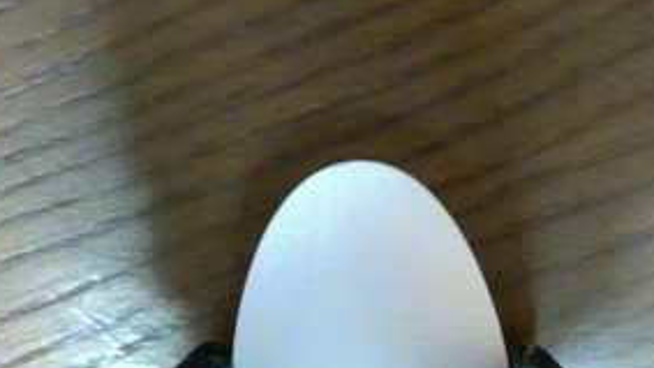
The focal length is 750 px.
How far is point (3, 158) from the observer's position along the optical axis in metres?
0.09

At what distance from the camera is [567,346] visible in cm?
9.4

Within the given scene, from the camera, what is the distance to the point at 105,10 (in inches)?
3.24

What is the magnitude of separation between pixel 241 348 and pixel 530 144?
0.04 meters

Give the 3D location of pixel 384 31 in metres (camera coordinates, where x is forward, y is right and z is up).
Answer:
(0.081, 0.006, 0.017)

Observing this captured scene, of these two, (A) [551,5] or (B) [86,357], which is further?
(B) [86,357]

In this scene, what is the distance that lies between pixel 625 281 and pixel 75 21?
0.232 ft

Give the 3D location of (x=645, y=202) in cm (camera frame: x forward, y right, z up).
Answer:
(8.6, 3.7, -0.2)

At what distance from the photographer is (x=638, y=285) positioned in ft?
0.29

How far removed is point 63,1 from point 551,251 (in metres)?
0.06

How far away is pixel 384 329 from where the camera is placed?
0.09 metres

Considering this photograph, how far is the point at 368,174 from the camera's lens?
0.279 ft

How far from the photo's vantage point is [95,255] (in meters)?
0.09

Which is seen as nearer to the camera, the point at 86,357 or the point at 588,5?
the point at 588,5

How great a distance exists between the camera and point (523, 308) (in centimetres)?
9.2

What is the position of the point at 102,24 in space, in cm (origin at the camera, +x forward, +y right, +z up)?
(8.3, -2.5, 1.8)

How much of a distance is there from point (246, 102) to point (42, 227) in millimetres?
30

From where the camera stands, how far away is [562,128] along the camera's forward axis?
83 millimetres

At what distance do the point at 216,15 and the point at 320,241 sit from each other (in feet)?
0.09
